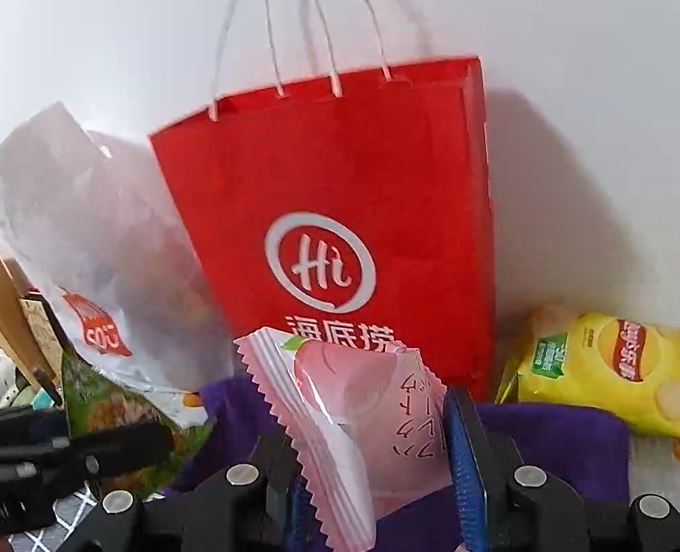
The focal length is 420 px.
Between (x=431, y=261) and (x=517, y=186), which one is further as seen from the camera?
(x=517, y=186)

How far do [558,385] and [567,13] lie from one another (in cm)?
28.7

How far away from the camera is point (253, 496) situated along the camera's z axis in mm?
73

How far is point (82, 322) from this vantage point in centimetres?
41.5

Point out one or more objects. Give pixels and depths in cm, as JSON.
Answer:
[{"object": "yellow chip bag", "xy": [610, 371], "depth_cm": 28.4}, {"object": "purple cloth", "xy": [556, 440], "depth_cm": 26.6}, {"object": "pink packet", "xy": [365, 433], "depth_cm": 8.5}, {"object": "red bag", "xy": [338, 208], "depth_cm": 25.9}]

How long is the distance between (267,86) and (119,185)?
162 mm

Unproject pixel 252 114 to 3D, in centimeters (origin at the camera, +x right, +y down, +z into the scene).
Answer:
(-5.5, -9.9, 24.0)

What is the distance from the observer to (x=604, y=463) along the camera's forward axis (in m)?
0.228

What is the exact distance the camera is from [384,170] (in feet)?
0.755

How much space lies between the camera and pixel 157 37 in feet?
1.108

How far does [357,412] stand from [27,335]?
100.3 cm

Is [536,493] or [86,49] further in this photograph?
[86,49]

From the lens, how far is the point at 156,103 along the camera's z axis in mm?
383

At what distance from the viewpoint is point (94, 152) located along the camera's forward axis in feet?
1.077

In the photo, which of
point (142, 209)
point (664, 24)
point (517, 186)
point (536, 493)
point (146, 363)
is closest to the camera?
point (536, 493)

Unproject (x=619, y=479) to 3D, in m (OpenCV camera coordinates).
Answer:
(0.185, 0.138, 0.212)

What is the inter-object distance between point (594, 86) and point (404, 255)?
0.651 ft

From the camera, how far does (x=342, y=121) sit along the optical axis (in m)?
0.222
